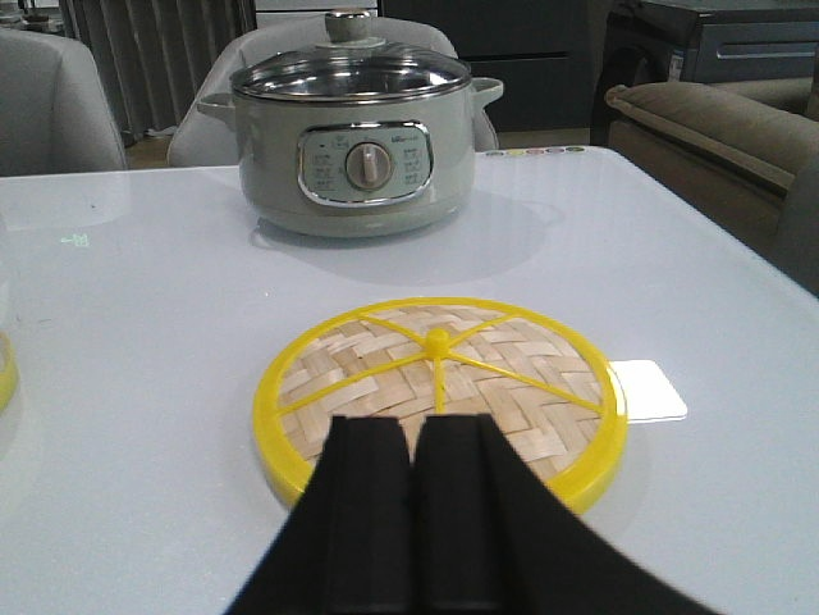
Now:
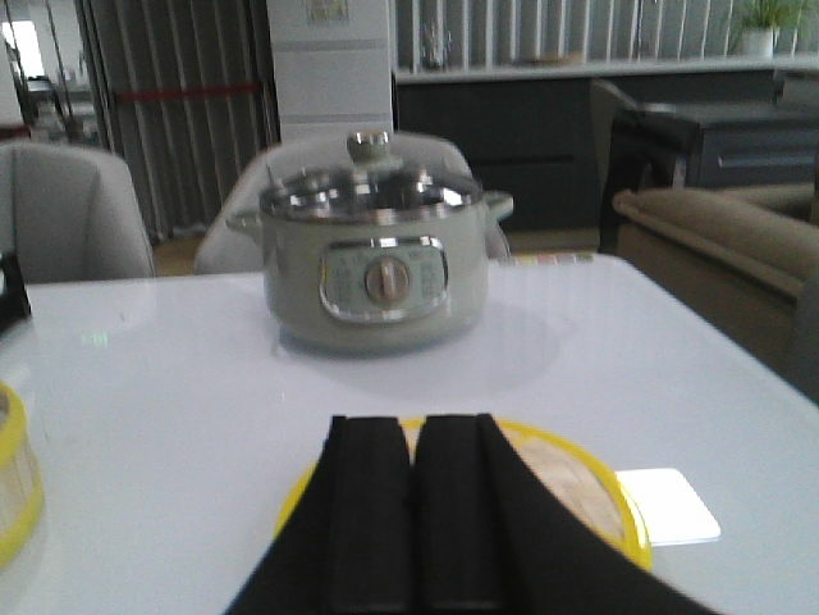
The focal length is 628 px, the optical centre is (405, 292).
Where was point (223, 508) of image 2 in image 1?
[203, 387]
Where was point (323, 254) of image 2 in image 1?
[300, 138]
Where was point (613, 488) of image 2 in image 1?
[593, 359]
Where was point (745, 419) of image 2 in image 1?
[729, 300]
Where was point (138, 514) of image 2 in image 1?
[118, 393]
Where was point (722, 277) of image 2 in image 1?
[712, 173]
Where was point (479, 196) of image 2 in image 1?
[466, 80]
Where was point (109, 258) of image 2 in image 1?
[77, 149]
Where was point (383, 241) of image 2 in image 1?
[364, 125]
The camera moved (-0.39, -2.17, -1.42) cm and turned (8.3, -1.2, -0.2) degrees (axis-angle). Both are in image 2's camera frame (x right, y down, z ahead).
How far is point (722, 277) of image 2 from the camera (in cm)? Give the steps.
In image 1: (712, 173)
Lens distortion: small
With the camera's turn undone = (712, 173) rotated by (-8.3, 1.2, 0.2) degrees = (723, 266)
Parallax in y = 266 - 277 = -11 px
Pixels from centre = 266 - 292 = -26 px
Depth = (focal length * move down - pixels from centre * move ahead) / parallax = (628 * (-2.17) - (-26) * (-1.42)) / (-11) = (-1362.76 - 36.92) / (-11) = -1399.68 / (-11) = 127.2 cm
